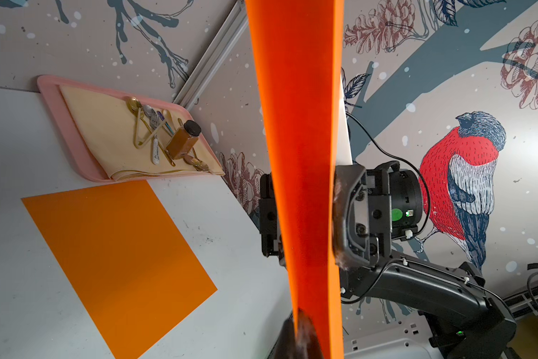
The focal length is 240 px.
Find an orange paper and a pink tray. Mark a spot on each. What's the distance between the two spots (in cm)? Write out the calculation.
Orange paper: pixel (141, 282), depth ~ 43.1 cm
Pink tray: pixel (87, 165), depth ~ 47.3 cm
Difference in the image plane ~ 24.2 cm
Depth difference = 47.3 - 43.1 = 4.2 cm
Total distance = sqrt(difference in the image plane**2 + depth difference**2) = sqrt(24.2**2 + 4.2**2) = 24.6 cm
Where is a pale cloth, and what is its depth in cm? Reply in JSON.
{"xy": [103, 117], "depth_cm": 56.0}
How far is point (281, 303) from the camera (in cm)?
65.5
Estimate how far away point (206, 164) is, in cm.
72.4
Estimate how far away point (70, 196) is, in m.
0.424
